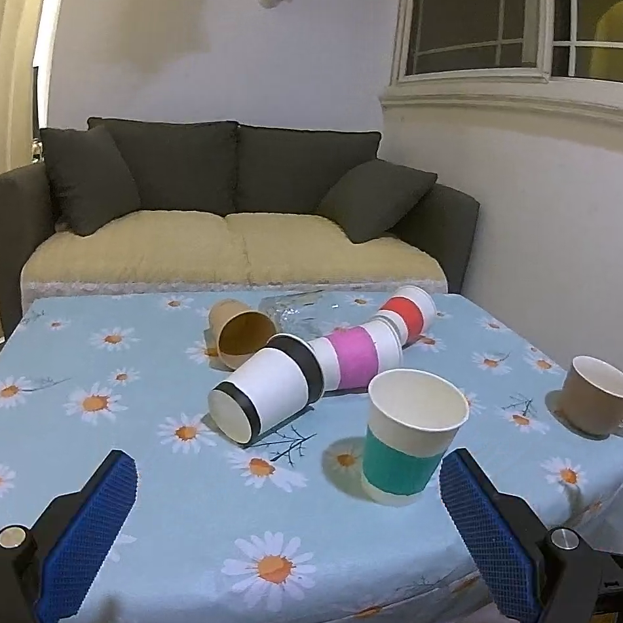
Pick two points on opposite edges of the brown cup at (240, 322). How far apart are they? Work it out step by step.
Real span ≈ 6.1 cm
Endpoints: (215, 345), (256, 310)
Apparent span = √((256 − 215)² + (345 − 310)²) = 54 px
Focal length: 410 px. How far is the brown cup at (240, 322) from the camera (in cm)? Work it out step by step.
Distance from the camera = focal length × real span ÷ apparent span = 410 × 6.1 ÷ 54 = 46.3 cm
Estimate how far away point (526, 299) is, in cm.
92.9
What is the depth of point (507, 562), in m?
0.069
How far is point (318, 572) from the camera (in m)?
0.239
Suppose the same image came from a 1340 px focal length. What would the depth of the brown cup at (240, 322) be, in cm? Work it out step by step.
Distance from the camera = focal length × real span ÷ apparent span = 1340 × 6.1 ÷ 54 = 151.4 cm
